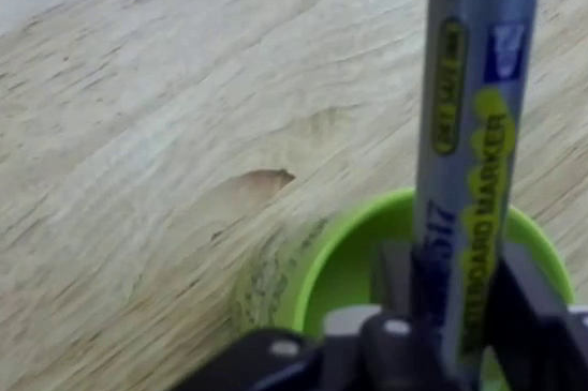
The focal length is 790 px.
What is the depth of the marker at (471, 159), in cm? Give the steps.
True span ≈ 1.7 cm
Edge pixels: (417, 153), (512, 164)
Apparent span = √((512 − 417)² + (164 − 153)²) = 96 px
Distance = focal length × true span / apparent span = 790 × 1.7 / 96 = 14.0 cm
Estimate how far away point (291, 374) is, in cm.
11.4
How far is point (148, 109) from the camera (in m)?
0.290
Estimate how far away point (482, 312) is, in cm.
15.8
